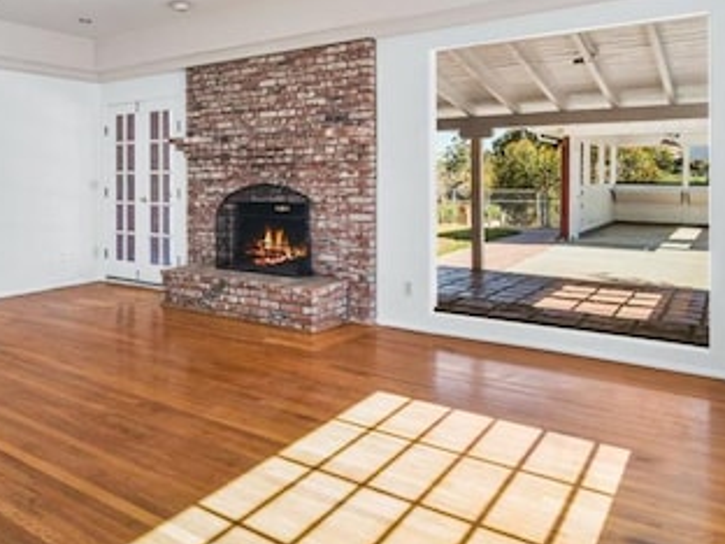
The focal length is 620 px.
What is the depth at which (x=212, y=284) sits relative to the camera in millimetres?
5634

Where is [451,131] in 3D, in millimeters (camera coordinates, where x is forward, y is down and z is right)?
(7864, -1822, 1107)

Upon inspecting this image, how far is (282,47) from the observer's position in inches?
214

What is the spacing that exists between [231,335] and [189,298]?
44.0 inches

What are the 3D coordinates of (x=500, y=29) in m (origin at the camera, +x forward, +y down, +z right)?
(4.52, -1.82, 1.01)

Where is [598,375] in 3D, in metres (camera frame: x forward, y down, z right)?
(4.12, 0.60, 1.43)

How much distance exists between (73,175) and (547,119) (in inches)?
231

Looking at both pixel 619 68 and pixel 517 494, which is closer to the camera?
pixel 517 494

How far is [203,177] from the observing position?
20.4 ft

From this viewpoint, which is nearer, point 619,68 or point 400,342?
point 400,342

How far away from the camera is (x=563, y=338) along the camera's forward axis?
4.64m

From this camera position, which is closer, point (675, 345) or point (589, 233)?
point (675, 345)

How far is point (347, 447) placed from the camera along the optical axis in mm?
2983

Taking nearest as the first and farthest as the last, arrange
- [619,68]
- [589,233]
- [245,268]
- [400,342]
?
[400,342] → [245,268] → [619,68] → [589,233]

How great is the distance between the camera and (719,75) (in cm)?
387

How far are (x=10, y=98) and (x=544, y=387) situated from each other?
232 inches

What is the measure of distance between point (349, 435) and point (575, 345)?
2.15 metres

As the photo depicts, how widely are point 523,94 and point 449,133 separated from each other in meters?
1.29

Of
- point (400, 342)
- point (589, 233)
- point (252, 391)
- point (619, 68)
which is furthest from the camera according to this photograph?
point (589, 233)

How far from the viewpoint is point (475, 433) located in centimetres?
318

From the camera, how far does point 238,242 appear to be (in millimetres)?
6207

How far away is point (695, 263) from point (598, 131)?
333cm

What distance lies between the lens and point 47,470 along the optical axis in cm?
262
